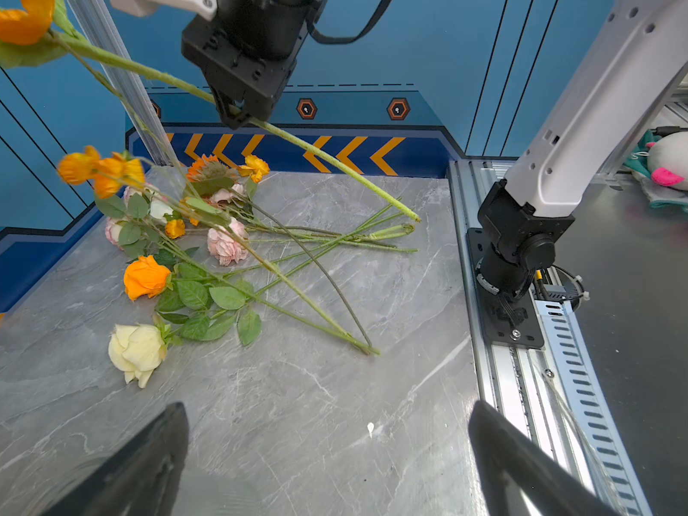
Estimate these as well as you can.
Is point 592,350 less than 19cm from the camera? no
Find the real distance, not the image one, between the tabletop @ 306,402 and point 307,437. 3.4cm
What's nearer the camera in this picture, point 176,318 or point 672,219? point 176,318
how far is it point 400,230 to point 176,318 37.9cm
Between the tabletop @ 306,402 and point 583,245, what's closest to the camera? the tabletop @ 306,402
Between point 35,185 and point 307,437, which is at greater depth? point 35,185
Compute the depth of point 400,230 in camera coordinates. 52.3cm
